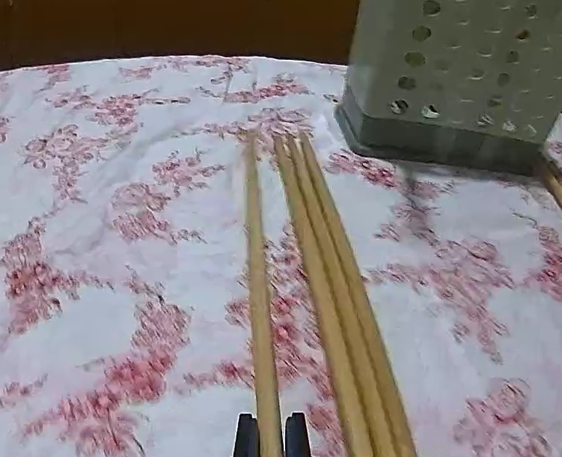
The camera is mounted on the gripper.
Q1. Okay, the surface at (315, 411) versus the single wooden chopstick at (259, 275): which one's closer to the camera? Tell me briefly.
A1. the surface at (315, 411)

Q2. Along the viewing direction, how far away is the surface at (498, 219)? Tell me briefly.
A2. Looks like 22.6 cm.

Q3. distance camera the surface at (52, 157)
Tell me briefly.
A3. 22.2 cm or so.

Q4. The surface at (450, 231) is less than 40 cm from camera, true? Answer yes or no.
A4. yes

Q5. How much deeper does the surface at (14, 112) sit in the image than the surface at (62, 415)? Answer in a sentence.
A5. The surface at (14, 112) is farther by 13.9 cm.

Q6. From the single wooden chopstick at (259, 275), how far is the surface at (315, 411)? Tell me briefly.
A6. Close to 5.9 cm.

